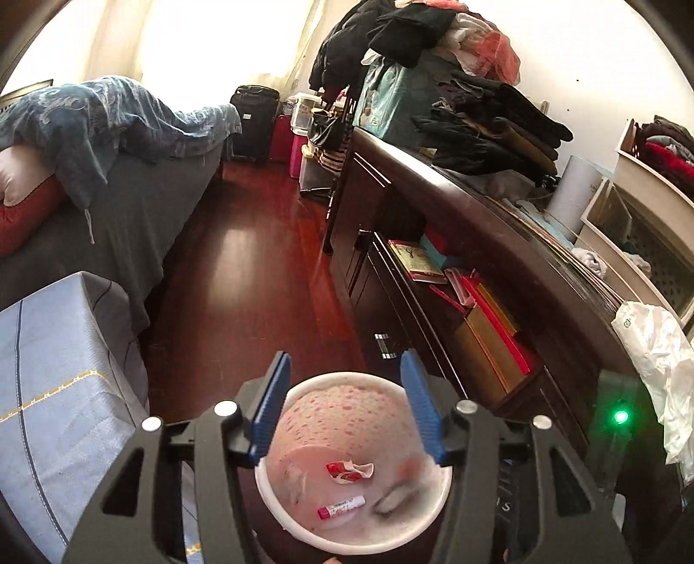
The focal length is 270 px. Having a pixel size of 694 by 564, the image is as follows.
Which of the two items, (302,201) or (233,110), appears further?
(302,201)

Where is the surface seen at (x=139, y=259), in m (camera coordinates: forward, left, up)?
(0.536, 0.542, 0.074)

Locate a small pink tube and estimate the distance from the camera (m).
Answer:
(341, 506), 0.354 m

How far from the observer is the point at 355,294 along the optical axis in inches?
36.55

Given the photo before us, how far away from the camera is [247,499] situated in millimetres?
425

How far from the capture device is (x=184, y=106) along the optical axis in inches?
26.48

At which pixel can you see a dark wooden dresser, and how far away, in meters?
(477, 243), 0.410 meters

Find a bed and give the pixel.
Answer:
(109,208)

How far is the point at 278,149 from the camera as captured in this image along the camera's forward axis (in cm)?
222.2

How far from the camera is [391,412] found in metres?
0.338

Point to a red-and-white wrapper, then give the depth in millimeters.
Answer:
[347,471], 394 millimeters

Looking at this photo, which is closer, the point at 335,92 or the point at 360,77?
the point at 360,77

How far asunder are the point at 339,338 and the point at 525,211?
0.722 meters

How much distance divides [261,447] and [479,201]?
467 millimetres

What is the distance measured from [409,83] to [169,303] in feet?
3.530

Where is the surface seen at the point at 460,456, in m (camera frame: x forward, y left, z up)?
(0.062, -0.033, -0.049)

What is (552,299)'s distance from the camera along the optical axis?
0.882 ft

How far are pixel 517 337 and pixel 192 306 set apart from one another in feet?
3.182

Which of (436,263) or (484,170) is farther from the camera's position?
(436,263)

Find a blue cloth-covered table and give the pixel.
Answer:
[48, 369]

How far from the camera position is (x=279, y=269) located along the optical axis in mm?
1153

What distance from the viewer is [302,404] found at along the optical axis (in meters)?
0.306
